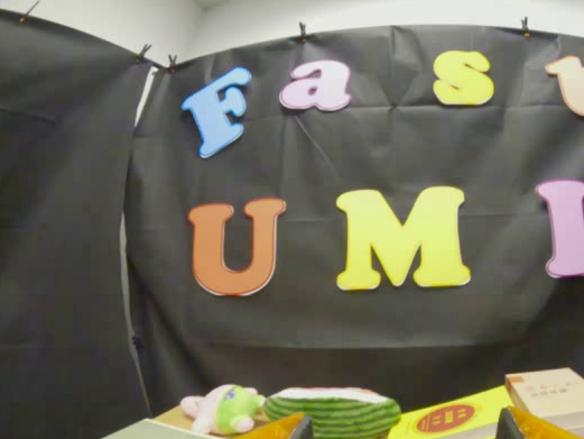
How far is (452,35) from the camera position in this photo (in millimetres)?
962

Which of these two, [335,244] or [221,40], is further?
[221,40]

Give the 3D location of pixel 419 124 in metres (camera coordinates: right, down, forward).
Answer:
(0.335, -0.315, 0.935)

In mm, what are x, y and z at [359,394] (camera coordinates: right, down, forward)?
(118, 406, 648)

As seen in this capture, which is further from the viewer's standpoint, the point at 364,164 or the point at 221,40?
the point at 221,40

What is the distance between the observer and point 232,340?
991mm

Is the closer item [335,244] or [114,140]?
[335,244]

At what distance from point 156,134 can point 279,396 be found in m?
1.04

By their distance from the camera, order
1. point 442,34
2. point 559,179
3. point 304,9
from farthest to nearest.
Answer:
point 304,9 → point 442,34 → point 559,179

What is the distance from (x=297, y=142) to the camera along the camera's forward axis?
1048 millimetres

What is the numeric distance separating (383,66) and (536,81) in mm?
468

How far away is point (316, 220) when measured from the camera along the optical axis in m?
0.97

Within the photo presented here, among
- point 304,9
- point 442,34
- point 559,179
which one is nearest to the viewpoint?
point 559,179

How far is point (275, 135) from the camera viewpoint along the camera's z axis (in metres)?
1.08

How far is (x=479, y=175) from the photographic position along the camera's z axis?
84.9 cm

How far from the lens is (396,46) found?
3.338 ft

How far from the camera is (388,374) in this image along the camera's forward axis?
81.7 centimetres

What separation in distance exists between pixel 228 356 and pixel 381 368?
0.45 m

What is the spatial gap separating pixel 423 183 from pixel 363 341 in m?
0.50

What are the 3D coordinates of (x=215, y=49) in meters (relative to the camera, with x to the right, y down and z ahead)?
(-0.383, -0.814, 1.342)

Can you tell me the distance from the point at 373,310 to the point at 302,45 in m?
1.03

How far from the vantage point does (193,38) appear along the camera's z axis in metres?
1.44

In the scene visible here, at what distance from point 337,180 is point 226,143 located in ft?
1.32
